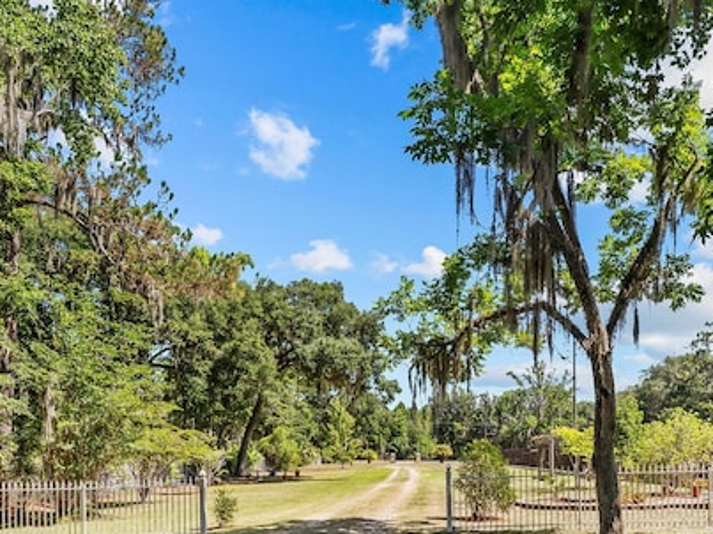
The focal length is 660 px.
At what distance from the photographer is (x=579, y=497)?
11.6 meters

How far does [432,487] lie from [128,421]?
1465 centimetres

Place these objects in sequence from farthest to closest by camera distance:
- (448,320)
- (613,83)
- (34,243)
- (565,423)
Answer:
(565,423) > (34,243) > (448,320) > (613,83)

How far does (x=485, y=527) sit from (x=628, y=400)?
15.4 metres

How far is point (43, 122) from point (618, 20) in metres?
13.7

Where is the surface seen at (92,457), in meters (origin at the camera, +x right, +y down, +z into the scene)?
(-6.21, 4.52, 16.19)

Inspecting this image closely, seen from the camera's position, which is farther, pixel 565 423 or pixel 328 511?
pixel 565 423

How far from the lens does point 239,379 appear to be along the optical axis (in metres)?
29.4

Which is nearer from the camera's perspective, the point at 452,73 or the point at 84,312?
the point at 452,73

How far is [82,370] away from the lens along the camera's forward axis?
51.6 ft

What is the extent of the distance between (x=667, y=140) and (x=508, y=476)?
7.05 metres

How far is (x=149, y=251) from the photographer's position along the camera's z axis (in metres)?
18.9

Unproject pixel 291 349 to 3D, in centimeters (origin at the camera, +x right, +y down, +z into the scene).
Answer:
(-339, 437, 3528)

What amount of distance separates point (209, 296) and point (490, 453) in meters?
11.3

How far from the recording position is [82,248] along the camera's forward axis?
23.5 metres

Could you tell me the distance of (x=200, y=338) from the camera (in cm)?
2864

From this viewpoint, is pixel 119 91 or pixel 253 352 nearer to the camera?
pixel 119 91

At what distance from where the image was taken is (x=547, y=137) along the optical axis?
8689 millimetres

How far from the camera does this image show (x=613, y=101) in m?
9.78

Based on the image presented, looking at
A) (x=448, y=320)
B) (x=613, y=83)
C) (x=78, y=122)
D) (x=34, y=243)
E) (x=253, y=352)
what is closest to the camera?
(x=613, y=83)

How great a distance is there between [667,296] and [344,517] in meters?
8.89

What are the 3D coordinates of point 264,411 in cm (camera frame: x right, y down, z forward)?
(-460, 734, 3391)

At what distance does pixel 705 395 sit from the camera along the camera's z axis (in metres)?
43.6
